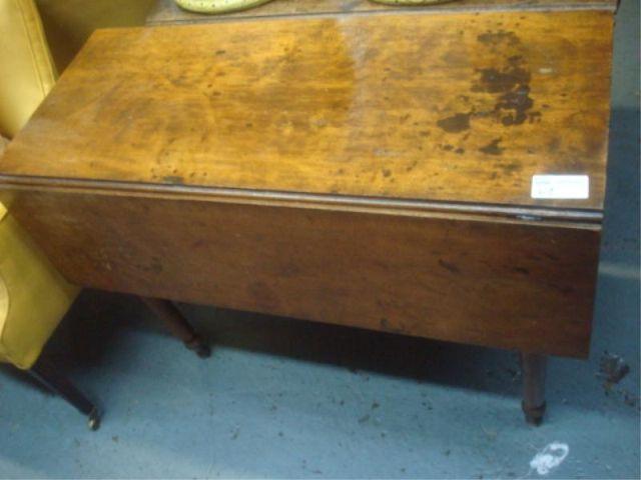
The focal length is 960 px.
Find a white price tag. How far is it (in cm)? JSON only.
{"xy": [561, 186], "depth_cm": 165.0}
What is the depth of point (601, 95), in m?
1.76
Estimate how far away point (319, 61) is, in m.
2.02
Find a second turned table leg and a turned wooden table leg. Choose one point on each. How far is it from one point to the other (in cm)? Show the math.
Second turned table leg: at (177, 325), depth ≈ 249.0 cm
Turned wooden table leg: at (533, 387), depth ≈ 210.8 cm
Gap in the image plane ≈ 84.8 cm
Depth gap = 249.0 - 210.8 = 38.2 cm
Total distance = sqrt(gap in the image plane^2 + depth gap^2) = sqrt(84.8^2 + 38.2^2) = 93.0 cm
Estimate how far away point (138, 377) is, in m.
2.62
